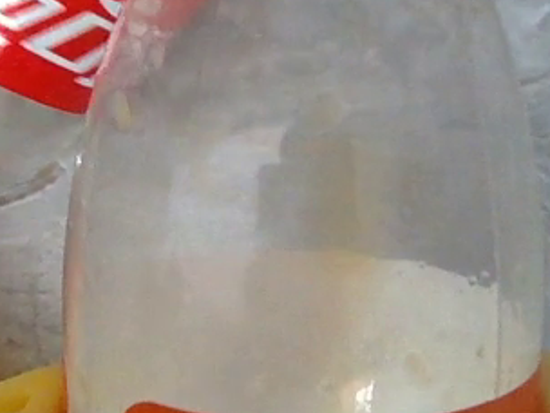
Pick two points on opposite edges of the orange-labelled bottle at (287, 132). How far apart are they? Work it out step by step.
Real span ≈ 4.7 cm
Endpoints: (87, 132), (529, 132)
Apparent span = 529 - 87 = 442 px
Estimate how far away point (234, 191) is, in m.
0.06
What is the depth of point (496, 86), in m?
0.07
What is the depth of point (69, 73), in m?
0.15
